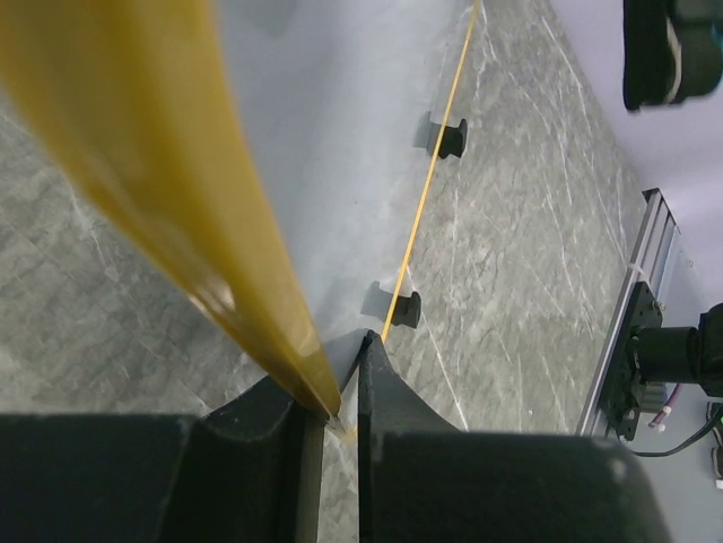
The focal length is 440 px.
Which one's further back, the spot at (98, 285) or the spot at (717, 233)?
Probably the spot at (717, 233).
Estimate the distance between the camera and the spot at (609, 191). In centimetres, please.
Somewhere near 56.2 cm.
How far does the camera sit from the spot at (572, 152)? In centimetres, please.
About 51.3 cm from the camera.
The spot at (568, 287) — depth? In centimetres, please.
The spot at (568, 287) sits about 46.4 cm away.
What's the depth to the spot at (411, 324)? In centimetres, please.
29.9 cm.
